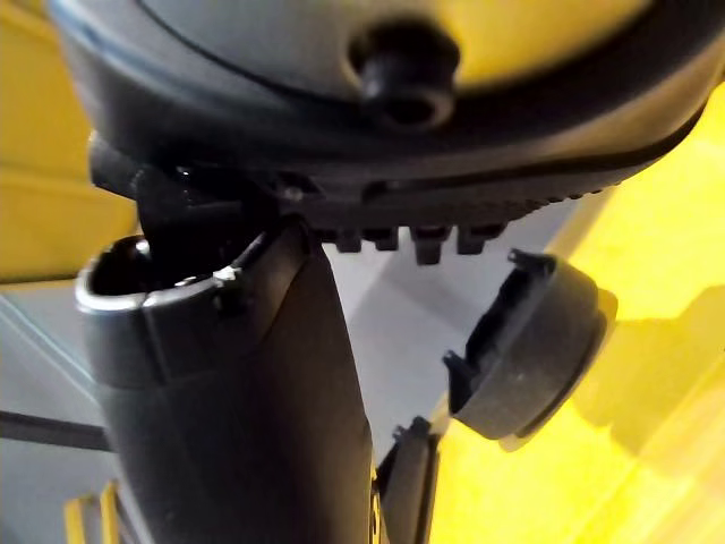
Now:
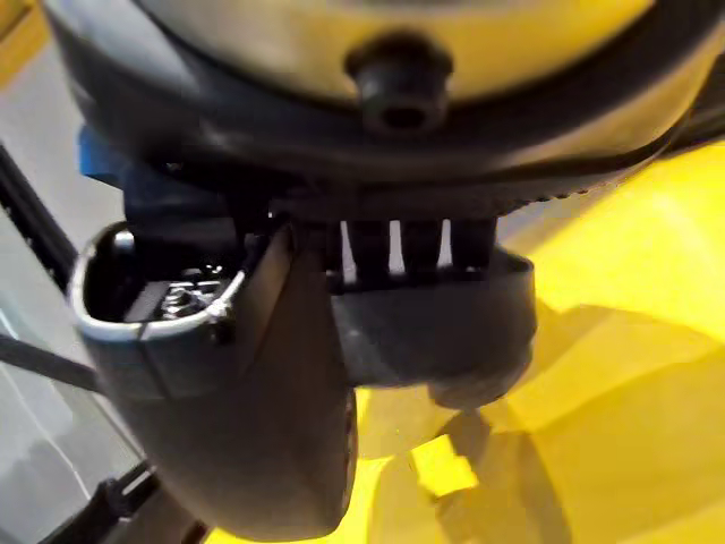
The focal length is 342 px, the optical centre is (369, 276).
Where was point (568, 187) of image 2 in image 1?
on the gripper
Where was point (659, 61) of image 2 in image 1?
on the gripper
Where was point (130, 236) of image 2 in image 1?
on the gripper
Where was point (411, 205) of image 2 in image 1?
on the gripper
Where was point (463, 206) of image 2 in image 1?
on the gripper
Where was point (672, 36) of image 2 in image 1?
on the gripper
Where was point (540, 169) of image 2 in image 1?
on the gripper
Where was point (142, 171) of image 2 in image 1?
on the gripper
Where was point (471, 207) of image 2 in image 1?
on the gripper
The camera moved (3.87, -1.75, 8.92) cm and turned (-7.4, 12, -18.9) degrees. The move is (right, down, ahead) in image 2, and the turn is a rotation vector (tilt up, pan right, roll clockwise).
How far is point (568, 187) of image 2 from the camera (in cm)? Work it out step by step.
Same point in image 1: it moves with the camera, so can't triangulate
Estimated depth ≈ 7.0 cm
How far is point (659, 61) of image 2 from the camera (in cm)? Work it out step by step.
Same point in image 1: it moves with the camera, so can't triangulate
Estimated depth ≈ 4.8 cm
